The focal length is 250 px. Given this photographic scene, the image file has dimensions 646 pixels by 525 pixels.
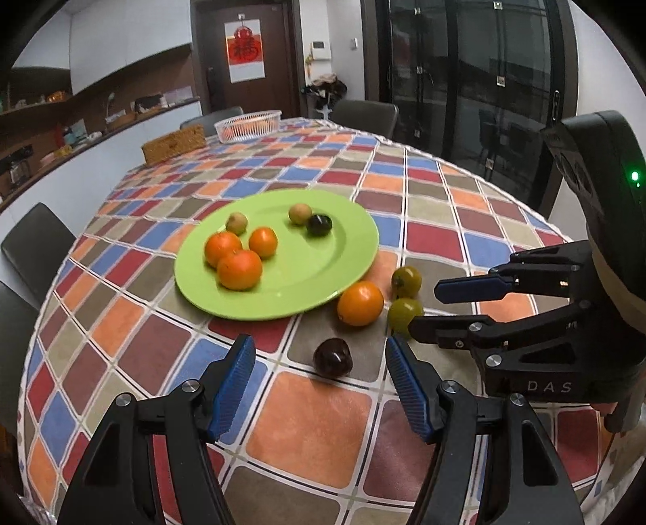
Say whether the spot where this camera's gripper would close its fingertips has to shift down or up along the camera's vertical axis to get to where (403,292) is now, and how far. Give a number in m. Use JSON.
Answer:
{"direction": "up", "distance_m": 0.020}

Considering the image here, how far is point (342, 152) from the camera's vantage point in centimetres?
54.3

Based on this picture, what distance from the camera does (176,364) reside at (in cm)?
17.1

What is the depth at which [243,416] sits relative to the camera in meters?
0.143

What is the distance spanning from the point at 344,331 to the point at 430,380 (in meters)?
0.113

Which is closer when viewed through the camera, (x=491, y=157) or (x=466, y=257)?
(x=466, y=257)

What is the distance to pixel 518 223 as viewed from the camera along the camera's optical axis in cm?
30.3

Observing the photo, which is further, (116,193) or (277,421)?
(116,193)

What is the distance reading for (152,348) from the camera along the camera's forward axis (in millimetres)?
182

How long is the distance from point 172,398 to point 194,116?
2.066 meters

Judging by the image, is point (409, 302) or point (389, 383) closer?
point (389, 383)

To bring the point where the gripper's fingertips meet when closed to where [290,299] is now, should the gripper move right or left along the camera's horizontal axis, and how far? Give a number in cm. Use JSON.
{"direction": "left", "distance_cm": 2.4}

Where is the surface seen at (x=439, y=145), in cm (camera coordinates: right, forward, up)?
(80.8, 137.9, 87.7)

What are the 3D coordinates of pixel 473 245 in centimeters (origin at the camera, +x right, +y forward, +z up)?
(18.7, 26.2, 3.5)

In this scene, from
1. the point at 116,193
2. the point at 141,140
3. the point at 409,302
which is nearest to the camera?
the point at 409,302

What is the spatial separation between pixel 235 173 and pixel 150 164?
554 millimetres

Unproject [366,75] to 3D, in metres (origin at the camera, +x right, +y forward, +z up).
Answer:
(0.364, 1.470, 1.566)

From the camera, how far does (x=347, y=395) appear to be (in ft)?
0.502

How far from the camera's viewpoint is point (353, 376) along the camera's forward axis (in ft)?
0.533

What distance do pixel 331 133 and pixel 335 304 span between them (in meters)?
0.705

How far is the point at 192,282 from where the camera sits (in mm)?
215

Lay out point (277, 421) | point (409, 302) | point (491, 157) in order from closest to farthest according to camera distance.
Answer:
1. point (277, 421)
2. point (409, 302)
3. point (491, 157)

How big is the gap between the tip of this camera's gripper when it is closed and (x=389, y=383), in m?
0.068

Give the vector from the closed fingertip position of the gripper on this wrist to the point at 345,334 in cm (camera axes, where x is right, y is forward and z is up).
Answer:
(2.0, 5.8, -1.2)

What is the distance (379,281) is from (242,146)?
0.692 metres

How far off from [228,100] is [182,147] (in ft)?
5.178

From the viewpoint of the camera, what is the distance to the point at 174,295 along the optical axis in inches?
9.00
